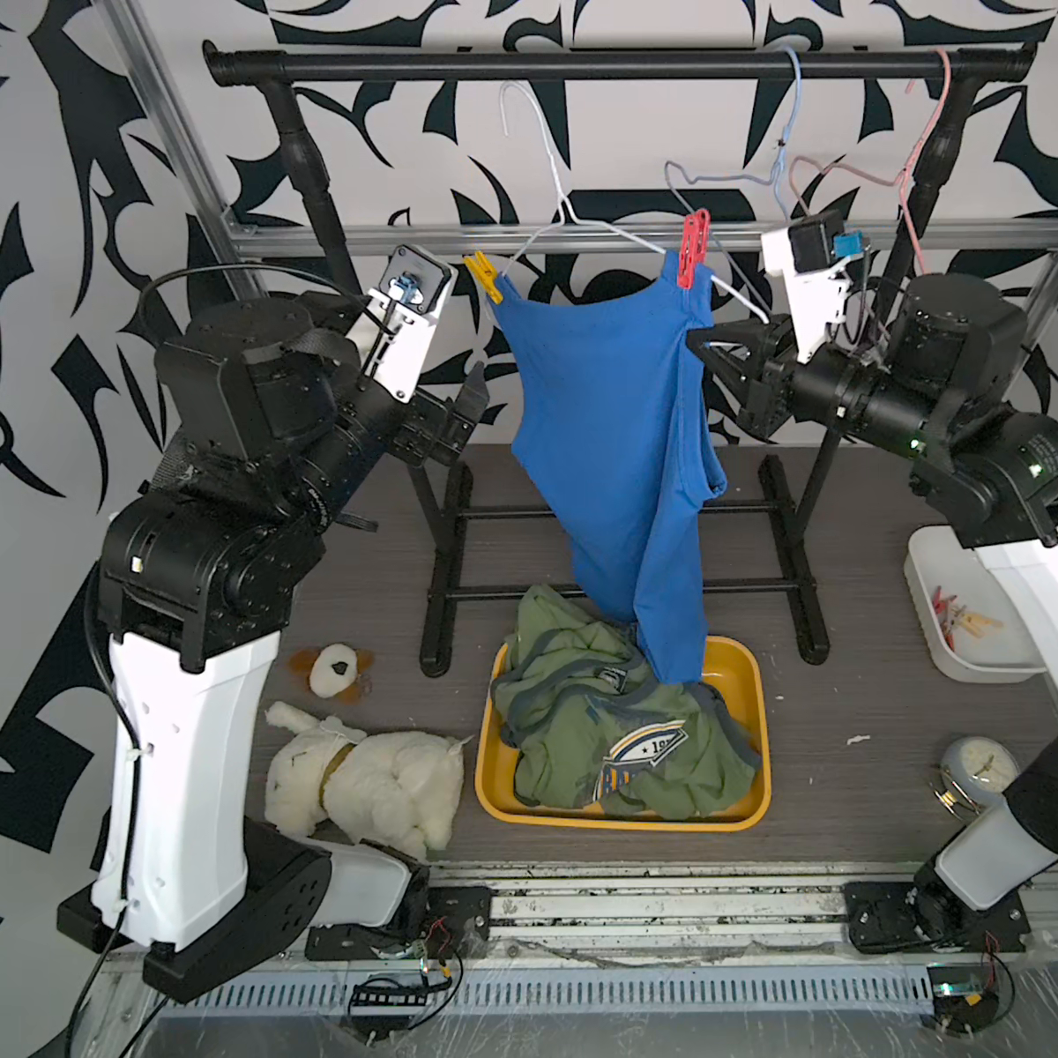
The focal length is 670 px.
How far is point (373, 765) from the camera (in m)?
0.770
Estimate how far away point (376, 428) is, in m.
0.420
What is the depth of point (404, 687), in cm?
94.3
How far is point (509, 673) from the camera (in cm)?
88.6
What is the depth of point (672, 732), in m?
0.795
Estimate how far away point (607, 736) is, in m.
0.796
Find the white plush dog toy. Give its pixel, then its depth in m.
(401, 791), 0.741 m
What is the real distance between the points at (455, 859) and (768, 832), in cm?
38.0
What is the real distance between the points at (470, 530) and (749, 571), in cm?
46.4
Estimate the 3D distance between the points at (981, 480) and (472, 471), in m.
0.912
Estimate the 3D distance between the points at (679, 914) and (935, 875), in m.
0.285
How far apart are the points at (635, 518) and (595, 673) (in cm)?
21.9
